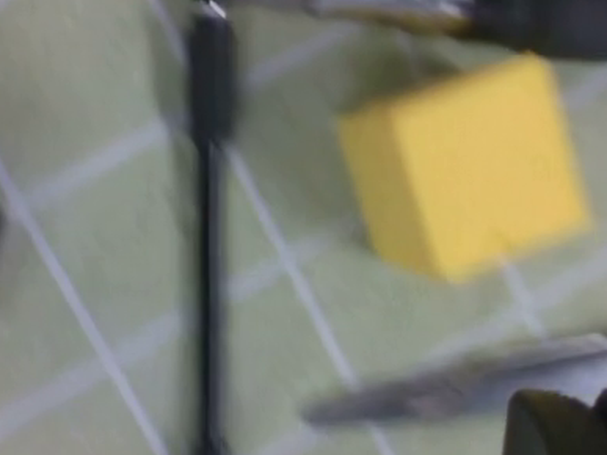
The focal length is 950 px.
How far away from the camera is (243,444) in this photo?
22.7 cm

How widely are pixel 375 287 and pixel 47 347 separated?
0.079m

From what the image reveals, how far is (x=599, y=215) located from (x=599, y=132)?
21 mm

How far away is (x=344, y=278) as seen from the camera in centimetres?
23.1

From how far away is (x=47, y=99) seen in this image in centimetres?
21.1

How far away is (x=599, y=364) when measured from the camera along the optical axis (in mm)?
248

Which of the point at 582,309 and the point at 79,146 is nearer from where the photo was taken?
the point at 79,146

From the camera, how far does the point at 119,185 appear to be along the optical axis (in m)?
0.215

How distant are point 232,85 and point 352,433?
0.293 ft

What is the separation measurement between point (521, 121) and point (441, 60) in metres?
0.037

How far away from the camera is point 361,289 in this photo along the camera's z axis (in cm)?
23.2

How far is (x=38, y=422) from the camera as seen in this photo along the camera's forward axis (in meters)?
0.214

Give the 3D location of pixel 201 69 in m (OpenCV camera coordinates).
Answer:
(-0.023, -0.036, 0.215)

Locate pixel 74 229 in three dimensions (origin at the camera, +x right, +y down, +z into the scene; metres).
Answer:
(-0.052, 0.000, 0.213)

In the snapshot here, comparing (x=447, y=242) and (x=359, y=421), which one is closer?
(x=447, y=242)

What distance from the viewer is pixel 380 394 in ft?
0.771

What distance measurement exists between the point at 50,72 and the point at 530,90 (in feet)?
0.337

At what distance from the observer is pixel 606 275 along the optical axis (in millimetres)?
248

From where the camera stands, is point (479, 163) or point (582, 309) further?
point (582, 309)

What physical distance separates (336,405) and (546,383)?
54 millimetres

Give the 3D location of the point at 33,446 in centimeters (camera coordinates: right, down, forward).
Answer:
(-6.2, 5.1, 21.4)
